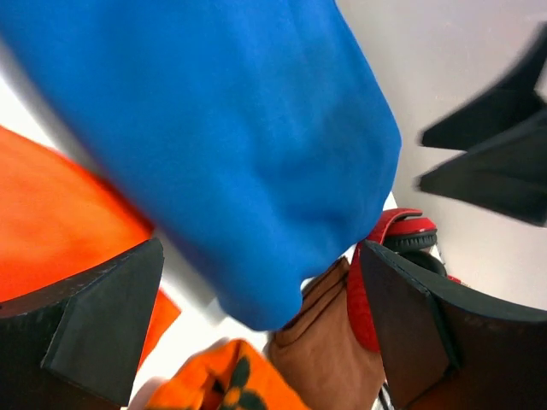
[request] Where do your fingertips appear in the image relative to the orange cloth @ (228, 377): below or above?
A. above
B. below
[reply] A
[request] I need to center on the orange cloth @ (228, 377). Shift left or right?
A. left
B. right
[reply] A
